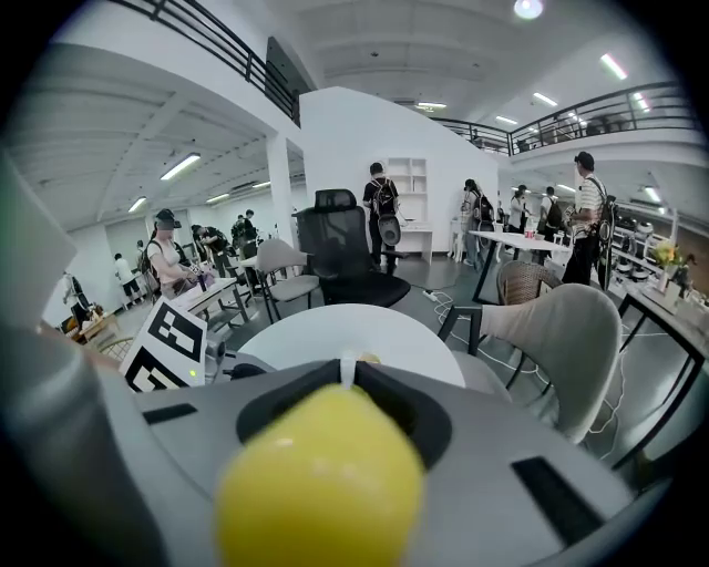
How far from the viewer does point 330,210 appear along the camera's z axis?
1232 millimetres

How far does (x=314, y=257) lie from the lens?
50.80 inches

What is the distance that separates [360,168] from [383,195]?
964 millimetres

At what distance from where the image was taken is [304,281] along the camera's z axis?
4.388 feet

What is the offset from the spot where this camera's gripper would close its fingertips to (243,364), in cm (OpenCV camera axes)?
(-12.7, 5.3, 6.4)

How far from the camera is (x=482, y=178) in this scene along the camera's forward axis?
2.50 m

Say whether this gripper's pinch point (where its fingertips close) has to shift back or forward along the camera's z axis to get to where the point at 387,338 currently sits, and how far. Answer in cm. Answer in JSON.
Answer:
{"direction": "forward", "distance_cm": 27.2}

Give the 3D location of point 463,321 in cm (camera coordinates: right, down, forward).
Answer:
(100.8, 38.7, 132.8)

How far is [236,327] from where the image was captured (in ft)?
5.29

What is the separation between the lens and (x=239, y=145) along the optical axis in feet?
7.63

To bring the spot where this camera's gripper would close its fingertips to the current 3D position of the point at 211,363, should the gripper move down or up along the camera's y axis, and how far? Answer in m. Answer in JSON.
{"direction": "down", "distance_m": 0.031}

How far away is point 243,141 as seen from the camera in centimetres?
221.8

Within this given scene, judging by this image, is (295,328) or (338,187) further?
(338,187)

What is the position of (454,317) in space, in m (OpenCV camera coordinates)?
(0.353, 0.132, 0.517)

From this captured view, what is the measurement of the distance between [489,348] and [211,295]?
2271mm

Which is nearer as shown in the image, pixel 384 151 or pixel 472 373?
pixel 472 373

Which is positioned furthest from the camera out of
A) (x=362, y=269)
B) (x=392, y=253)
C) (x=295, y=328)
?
(x=362, y=269)

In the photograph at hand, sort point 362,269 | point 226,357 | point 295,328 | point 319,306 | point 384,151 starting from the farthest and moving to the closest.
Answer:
1. point 384,151
2. point 319,306
3. point 362,269
4. point 295,328
5. point 226,357

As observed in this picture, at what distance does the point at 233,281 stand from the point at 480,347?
2223 mm

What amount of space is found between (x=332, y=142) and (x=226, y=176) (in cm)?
339.9

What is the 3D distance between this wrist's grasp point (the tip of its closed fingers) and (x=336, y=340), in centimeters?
31.0

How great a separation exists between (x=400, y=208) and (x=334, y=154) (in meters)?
1.60

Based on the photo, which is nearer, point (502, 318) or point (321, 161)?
point (502, 318)

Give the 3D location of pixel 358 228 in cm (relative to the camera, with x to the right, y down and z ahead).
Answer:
(4.8, -40.3, 129.9)

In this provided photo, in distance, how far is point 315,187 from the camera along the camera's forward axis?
9.759ft

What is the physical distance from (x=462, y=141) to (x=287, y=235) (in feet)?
12.09

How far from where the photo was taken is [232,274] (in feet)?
7.67
